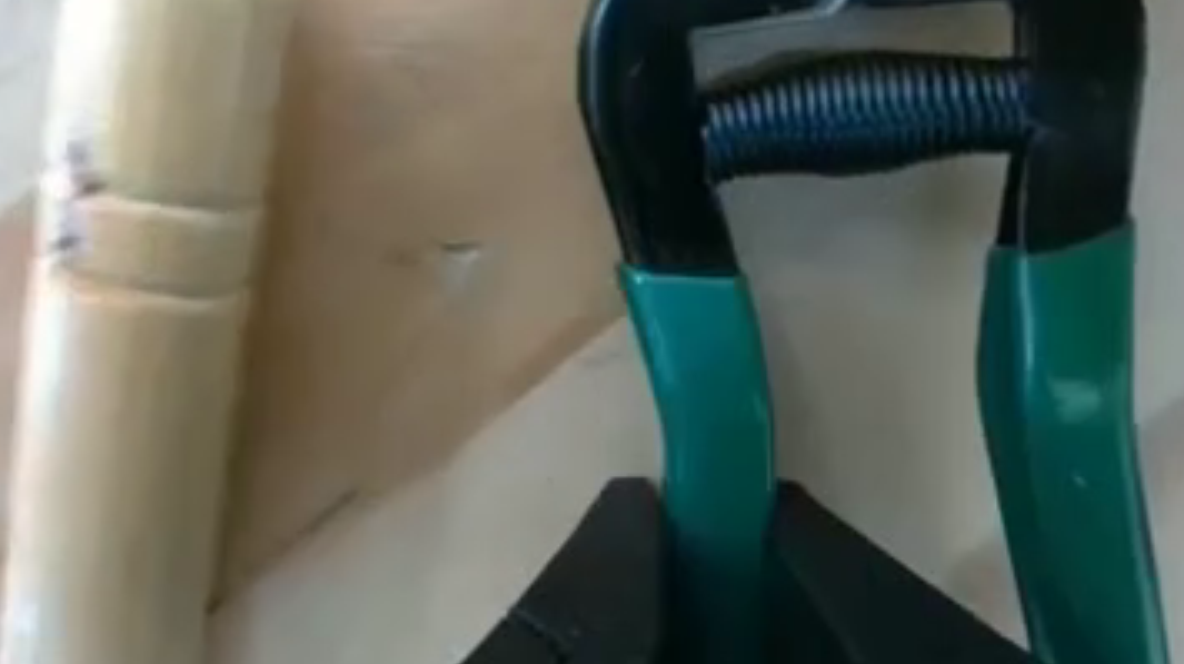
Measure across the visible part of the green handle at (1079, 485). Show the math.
Physical span ≈ 1.1 cm
Edge pixels: (997, 493), (1137, 481)
Apparent span = sqrt((1137 - 997)^2 + (493 - 481)^2) = 141 px
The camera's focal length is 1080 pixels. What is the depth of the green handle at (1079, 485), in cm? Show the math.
Distance = focal length * physical span / apparent span = 1080 * 1.1 / 141 = 8.4 cm
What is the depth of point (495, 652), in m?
0.070
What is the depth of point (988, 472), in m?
0.106
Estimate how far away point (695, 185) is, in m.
0.090
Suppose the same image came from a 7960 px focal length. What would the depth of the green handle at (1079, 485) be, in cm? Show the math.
Distance = focal length * physical span / apparent span = 7960 * 1.1 / 141 = 62.1 cm
